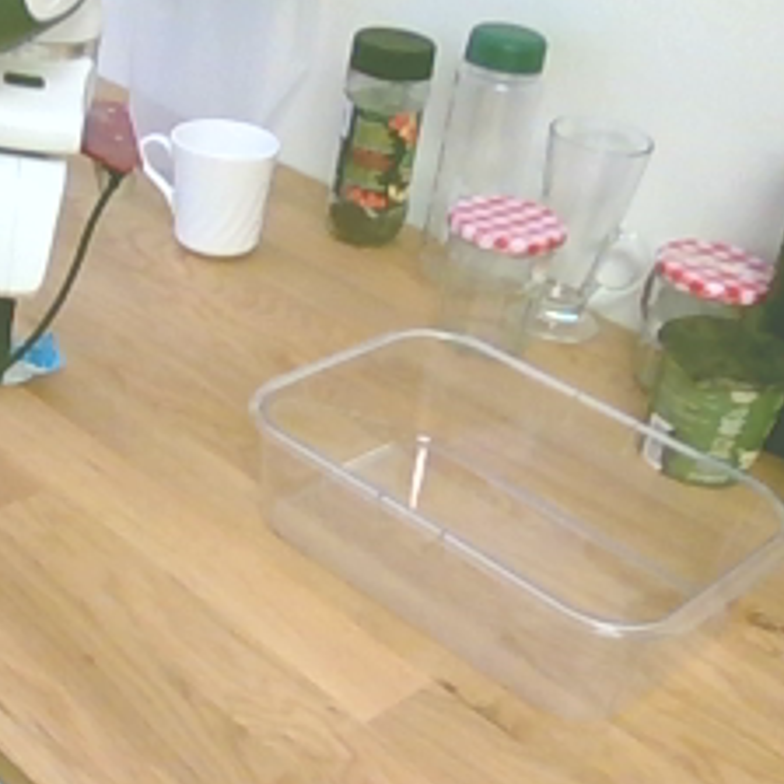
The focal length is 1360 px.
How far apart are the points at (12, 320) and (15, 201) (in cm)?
12.0
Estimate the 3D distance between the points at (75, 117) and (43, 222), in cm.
5.6
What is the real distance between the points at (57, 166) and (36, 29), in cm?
8.3
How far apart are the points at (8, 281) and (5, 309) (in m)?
0.083
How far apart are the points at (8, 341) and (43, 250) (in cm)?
11.6
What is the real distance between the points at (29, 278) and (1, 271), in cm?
1.6
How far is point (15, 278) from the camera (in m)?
0.743
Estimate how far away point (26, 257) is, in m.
0.737
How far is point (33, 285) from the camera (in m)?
0.748
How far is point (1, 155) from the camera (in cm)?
71.9
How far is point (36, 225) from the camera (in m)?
0.729
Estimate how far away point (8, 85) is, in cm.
71.7
